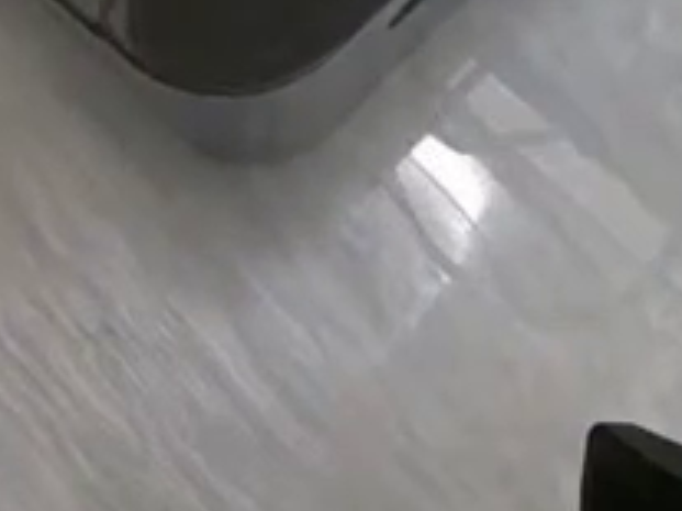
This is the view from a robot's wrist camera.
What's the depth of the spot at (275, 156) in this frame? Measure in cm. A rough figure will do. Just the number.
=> 25
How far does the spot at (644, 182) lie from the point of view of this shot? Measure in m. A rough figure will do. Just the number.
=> 0.26
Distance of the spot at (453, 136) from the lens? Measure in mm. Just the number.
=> 258
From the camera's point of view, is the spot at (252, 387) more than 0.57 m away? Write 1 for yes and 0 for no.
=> 0
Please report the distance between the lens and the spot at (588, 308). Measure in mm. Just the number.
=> 251
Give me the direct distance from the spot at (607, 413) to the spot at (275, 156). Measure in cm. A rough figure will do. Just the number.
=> 9
